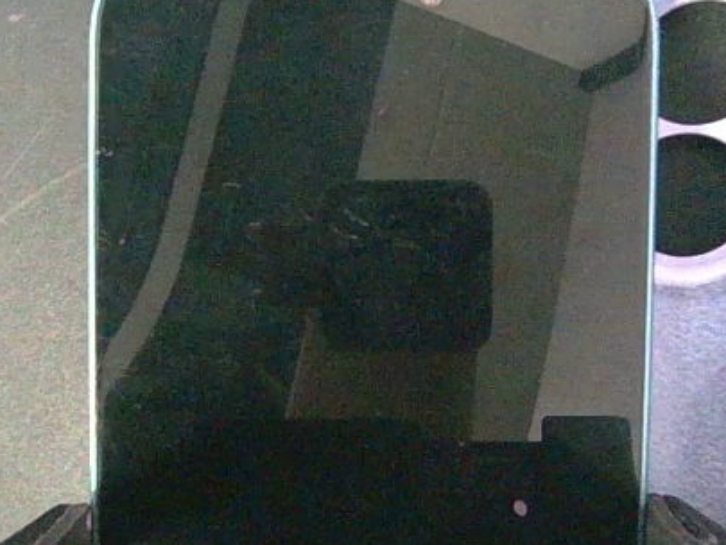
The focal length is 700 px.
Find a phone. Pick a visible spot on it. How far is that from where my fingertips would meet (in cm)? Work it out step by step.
Where the fingertips would meet: pixel (364, 540), depth ≈ 9.6 cm
Phone: pixel (373, 142), depth ≈ 8.8 cm
Ahead = object depth − fingertip depth = 8.8 − 9.6 = -0.8 cm
Right of the fingertips ≈ 0.1 cm
Down from the fingertips ≈ -5.2 cm
Distance = √(ahead² + right² + down²) = √((-0.8)² + 0.1² + (-5.2)²) = 5.3 cm
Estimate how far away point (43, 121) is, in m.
0.140
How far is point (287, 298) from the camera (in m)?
0.089
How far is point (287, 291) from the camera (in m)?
0.089
